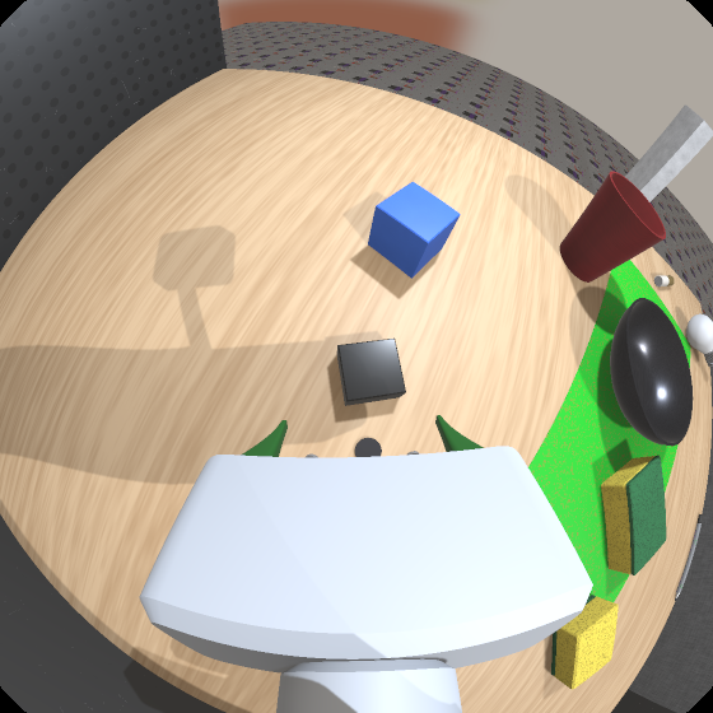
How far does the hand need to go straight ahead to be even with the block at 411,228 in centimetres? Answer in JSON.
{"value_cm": 9.7}

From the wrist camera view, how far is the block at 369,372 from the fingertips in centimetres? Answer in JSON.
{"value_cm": 5.3}

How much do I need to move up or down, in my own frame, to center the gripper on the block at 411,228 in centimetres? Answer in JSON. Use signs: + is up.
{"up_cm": 9.4}

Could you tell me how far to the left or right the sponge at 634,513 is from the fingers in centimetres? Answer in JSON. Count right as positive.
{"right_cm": 24.1}

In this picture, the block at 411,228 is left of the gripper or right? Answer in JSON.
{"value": "right"}

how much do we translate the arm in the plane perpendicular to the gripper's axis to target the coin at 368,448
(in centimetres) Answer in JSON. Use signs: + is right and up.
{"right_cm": 0.6, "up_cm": -4.6}

